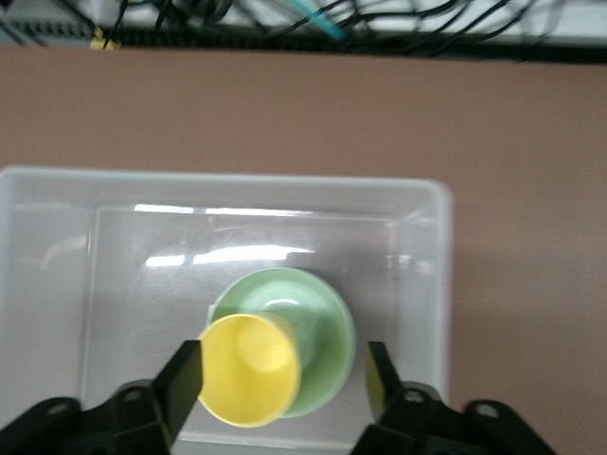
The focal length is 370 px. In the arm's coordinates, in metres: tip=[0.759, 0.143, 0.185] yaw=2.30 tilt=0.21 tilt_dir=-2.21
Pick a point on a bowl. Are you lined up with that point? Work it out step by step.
Bowl: at (324, 327)
Going straight down, the gripper lands at: (305, 320)
Gap right in the picture ≈ 0.019 m
Gap up in the picture ≈ -0.006 m
Picture right, in the arm's axes = (cos(yaw), sin(yaw)) = (cos(2.30), sin(2.30)) = (-0.666, 0.746)
Picture up, in the arm's axes = (-sin(yaw), cos(yaw)) = (-0.746, -0.666)
Move = gap right * picture right + gap up * picture up = 0.019 * (-0.666, 0.746) + (-0.006) * (-0.746, -0.666) = (-0.008, 0.018) m
Goal = tip + move = (0.759, 0.143) + (-0.008, 0.018) = (0.751, 0.161) m
Length of the move = sqrt((-0.008)^2 + 0.018^2) = 0.01970 m
Lined up (within 0.02 m)? 0.01970 < 0.02, so yes
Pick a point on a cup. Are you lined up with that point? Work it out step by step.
Cup: at (248, 380)
Going straight down, the gripper lands at: (305, 320)
Gap right in the picture ≈ -0.047 m
Gap up in the picture ≈ -0.047 m
Picture right, in the arm's axes = (cos(yaw), sin(yaw)) = (cos(2.30), sin(2.30)) = (-0.666, 0.746)
Picture up, in the arm's axes = (-sin(yaw), cos(yaw)) = (-0.746, -0.666)
Move = gap right * picture right + gap up * picture up = -0.047 * (-0.666, 0.746) + (-0.047) * (-0.746, -0.666) = (0.066, -0.004) m
Goal = tip + move = (0.759, 0.143) + (0.066, -0.004) = (0.825, 0.139) m
Length of the move = sqrt(0.066^2 + (-0.004)^2) = 0.066 m
Lined up (within 0.02 m)? 0.066 >= 0.02, so no
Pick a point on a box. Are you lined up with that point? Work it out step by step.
Box: at (229, 179)
Going straight down, the gripper lands at: (305, 320)
Gap right in the picture ≈ -0.047 m
Gap up in the picture ≈ 0.111 m
Picture right, in the arm's axes = (cos(yaw), sin(yaw)) = (cos(2.30), sin(2.30)) = (-0.666, 0.746)
Picture up, in the arm's axes = (-sin(yaw), cos(yaw)) = (-0.746, -0.666)
Move = gap right * picture right + gap up * picture up = -0.047 * (-0.666, 0.746) + 0.111 * (-0.746, -0.666) = (-0.052, -0.109) m
Goal = tip + move = (0.759, 0.143) + (-0.052, -0.109) = (0.707, 0.034) m
Length of the move = sqrt((-0.052)^2 + (-0.109)^2) = 0.121 m
Lined up (within 0.02 m)? 0.121 >= 0.02, so no
